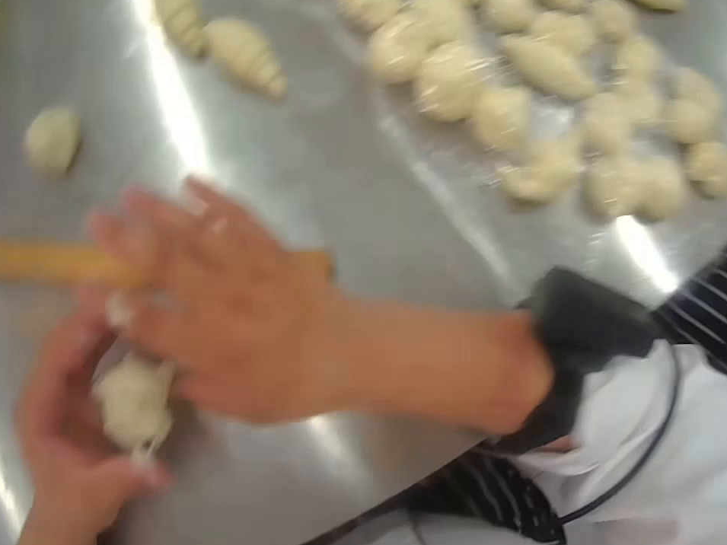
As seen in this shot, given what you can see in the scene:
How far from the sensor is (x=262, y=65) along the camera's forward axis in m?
0.30

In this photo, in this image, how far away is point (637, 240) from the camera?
1.069 ft

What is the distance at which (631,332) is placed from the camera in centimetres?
20.6

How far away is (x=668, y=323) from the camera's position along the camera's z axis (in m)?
0.50

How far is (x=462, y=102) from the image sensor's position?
0.31m

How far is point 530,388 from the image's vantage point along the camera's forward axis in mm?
233

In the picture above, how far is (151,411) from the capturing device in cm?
22.7

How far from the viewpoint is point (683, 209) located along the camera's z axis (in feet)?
1.06

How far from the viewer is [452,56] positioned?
308 mm

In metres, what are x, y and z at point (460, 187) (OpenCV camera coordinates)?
(0.066, -0.059, 0.313)
